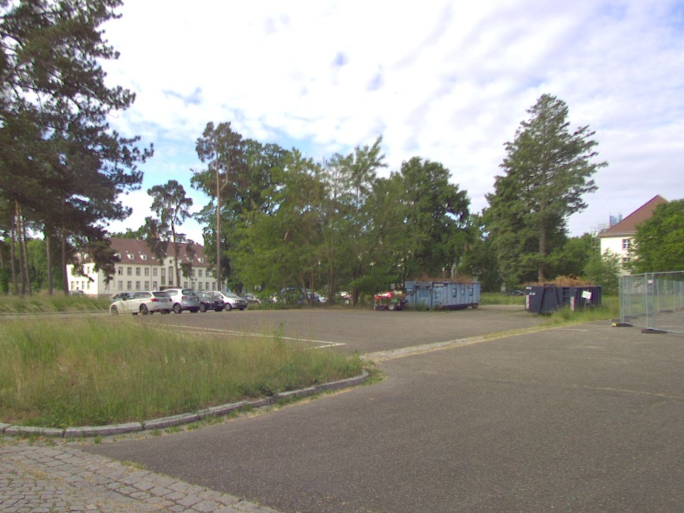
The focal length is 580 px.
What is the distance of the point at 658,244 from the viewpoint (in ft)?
238

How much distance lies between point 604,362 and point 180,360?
27.8 ft

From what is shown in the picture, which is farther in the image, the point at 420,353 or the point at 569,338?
the point at 569,338

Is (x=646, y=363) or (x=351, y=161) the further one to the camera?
(x=351, y=161)

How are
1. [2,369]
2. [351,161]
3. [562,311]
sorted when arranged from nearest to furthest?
[2,369], [562,311], [351,161]

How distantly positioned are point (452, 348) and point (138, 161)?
1629 centimetres

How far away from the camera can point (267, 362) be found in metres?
9.66

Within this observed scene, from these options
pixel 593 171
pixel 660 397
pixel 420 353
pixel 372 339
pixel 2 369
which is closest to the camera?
pixel 2 369

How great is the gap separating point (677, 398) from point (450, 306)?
2864cm

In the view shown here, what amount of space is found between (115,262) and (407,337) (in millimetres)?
38386

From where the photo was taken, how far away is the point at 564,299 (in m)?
32.2

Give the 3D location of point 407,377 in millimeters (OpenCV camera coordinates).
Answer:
(1105, 2047, 10335)

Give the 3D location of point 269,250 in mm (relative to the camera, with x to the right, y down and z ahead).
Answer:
(-4875, -392, 38886)

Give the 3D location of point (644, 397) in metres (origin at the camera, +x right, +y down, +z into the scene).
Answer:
(3.99, 1.85, 8.52)

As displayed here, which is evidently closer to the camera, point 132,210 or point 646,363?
point 646,363

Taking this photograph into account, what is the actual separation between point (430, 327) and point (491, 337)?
3371mm

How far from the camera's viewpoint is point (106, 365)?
812 centimetres

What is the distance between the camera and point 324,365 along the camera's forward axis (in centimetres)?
989

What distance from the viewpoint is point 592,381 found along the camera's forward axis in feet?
32.6

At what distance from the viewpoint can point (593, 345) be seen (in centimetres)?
1613

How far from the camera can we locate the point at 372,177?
36.9 meters

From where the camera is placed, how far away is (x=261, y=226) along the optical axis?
119 ft

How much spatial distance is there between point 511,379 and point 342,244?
25.4 metres
